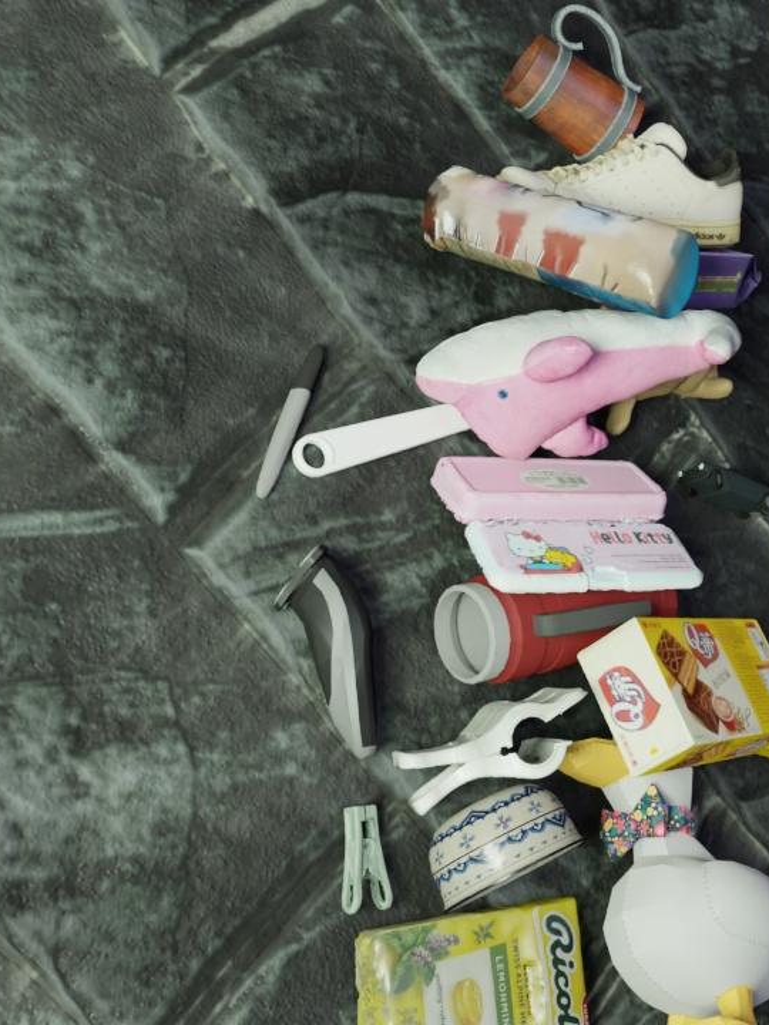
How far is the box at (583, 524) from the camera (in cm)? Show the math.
Edges: (435, 467), (700, 583)
Real size parallel to the image plane: about 23.5 cm
Size in pixels = sqrt((700 - 435)^2 + (583 - 467)^2) = 289 px
Focal length: about 1310 px
Depth = focal length * real size / size in pixels = 1310 * 23.5 / 289 = 106.5 cm
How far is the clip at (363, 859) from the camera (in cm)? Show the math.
Edges: (364, 804), (379, 909)
Real size parallel to the image plane: about 7.6 cm
Size in pixels = sqrt((379 - 364)^2 + (909 - 804)^2) = 106 px
Depth = focal length * real size / size in pixels = 1310 * 7.6 / 106 = 93.9 cm
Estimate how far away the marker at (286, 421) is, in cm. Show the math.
Edges: (319, 344), (258, 498)
Real size parallel to the image plane: about 12.6 cm
Size in pixels = sqrt((319 - 258)^2 + (498 - 344)^2) = 166 px
Depth = focal length * real size / size in pixels = 1310 * 12.6 / 166 = 99.4 cm
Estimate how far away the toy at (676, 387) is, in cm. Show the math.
Edges: (605, 430), (737, 349)
Real size parallel to the image plane: about 14.2 cm
Size in pixels = sqrt((737 - 605)^2 + (430 - 349)^2) = 155 px
Depth = focal length * real size / size in pixels = 1310 * 14.2 / 155 = 120.0 cm
